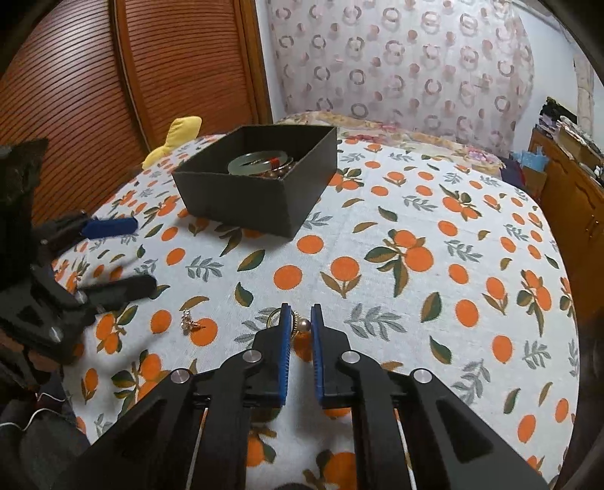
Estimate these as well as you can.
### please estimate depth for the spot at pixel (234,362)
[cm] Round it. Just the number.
7

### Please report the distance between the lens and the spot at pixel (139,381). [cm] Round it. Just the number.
12

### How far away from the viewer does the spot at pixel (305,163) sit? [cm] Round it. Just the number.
17

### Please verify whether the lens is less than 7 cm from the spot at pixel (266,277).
no

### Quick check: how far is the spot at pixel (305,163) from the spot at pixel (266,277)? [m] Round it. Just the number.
0.09

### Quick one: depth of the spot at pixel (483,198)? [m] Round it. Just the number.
0.21

